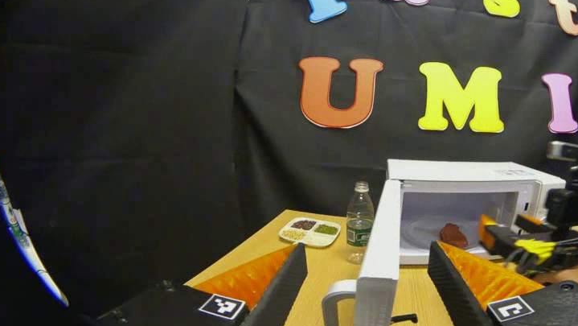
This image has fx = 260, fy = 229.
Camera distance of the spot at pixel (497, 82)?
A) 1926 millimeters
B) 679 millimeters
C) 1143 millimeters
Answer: B)
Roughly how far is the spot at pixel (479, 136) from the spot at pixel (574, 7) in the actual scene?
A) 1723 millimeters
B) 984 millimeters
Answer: B)
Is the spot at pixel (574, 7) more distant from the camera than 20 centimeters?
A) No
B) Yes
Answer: B)
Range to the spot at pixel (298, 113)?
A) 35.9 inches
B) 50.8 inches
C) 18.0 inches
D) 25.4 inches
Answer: A)
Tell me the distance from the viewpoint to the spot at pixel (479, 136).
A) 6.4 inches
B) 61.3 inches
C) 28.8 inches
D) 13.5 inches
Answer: C)
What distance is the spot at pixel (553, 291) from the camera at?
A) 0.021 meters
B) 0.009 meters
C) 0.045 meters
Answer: C)
